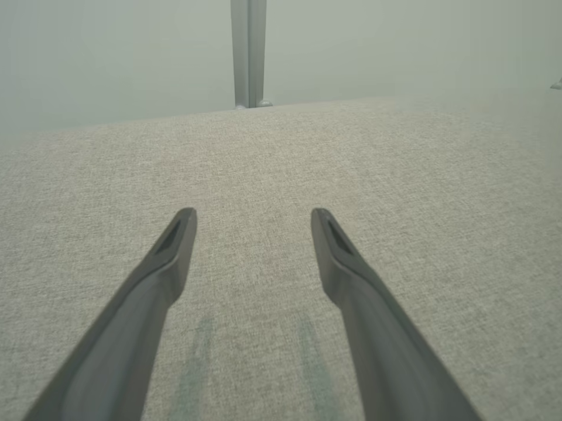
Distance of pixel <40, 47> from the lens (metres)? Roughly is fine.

0.45 metres.

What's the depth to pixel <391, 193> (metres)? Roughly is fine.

0.22 metres.

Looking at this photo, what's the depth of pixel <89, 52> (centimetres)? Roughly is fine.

48 centimetres.

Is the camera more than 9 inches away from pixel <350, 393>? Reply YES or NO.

NO.

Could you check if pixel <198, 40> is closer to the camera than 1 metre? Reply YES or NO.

YES.

